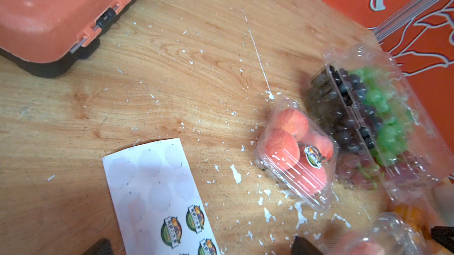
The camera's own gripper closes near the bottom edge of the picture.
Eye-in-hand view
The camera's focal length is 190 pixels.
Query: Left or right of the gripper: the sticker sheet near (172, 248)?
Result: left
Query: Wrist camera view: which way, up or down, to aim the gripper at the sticker sheet near (172, 248)?
Result: down
Query: Is 5 inches more than the distance from the fingertips to the small sticker near (207, 253)?
Result: Yes
